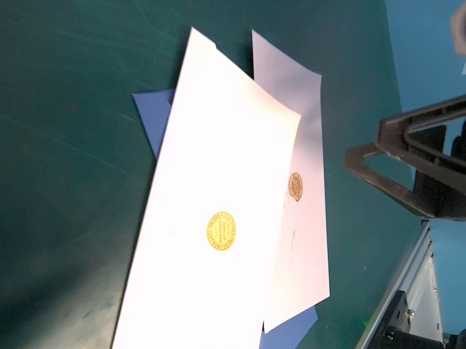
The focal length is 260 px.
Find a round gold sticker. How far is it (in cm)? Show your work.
Pixel: (221, 227)
Opposite edges: (221, 212), (221, 250)
Apparent span = 250 − 212 = 38 px
Actual span ≈ 2.5 cm
Distance from the camera = focal length × actual span / apparent span = 260 × 2.5 / 38 = 17.1 cm
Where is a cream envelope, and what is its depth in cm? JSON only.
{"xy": [192, 310], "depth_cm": 17.1}
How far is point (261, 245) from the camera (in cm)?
21.5
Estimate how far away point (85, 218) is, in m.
0.131
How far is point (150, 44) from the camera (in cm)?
15.4
